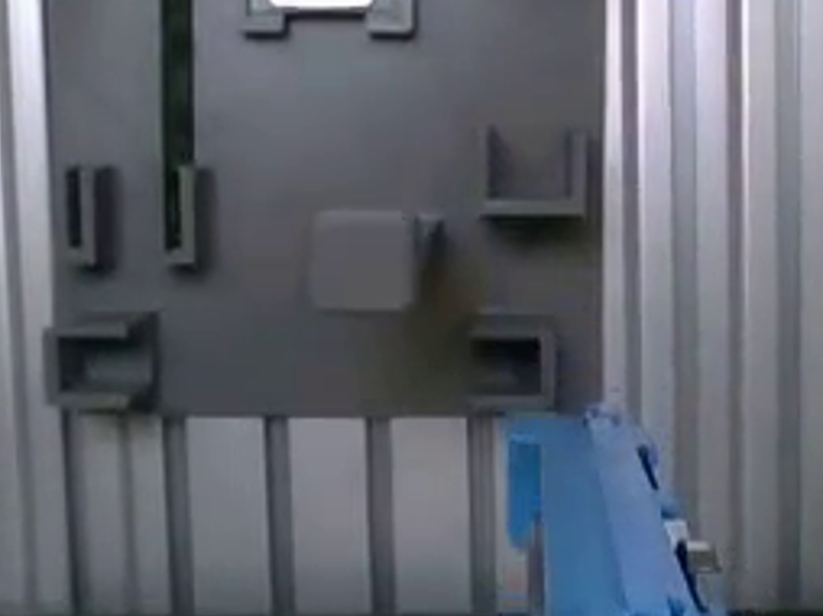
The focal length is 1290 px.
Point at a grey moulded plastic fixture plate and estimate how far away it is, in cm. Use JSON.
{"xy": [328, 43], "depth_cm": 47.0}
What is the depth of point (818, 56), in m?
0.483
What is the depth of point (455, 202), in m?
0.476
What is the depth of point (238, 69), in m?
0.471
